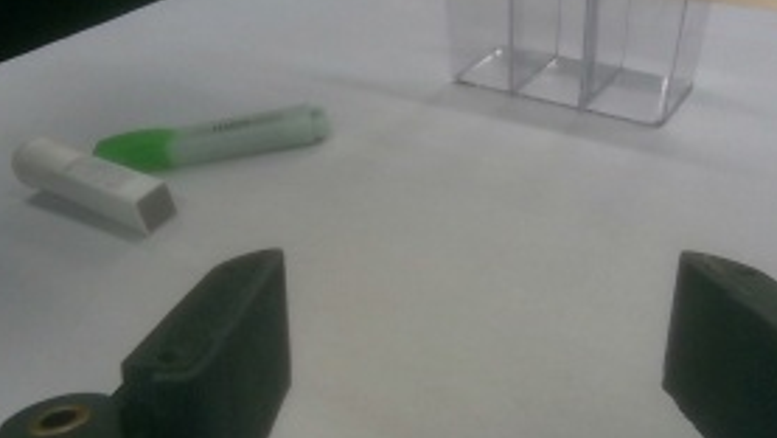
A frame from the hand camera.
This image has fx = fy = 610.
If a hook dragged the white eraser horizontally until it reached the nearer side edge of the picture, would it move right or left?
left
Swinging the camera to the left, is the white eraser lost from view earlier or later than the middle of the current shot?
later
